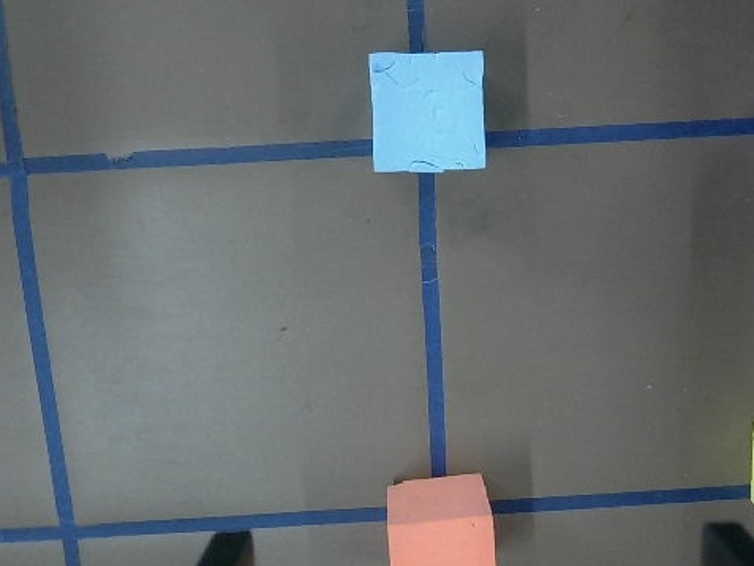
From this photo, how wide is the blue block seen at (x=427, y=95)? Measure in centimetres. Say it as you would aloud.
Six centimetres
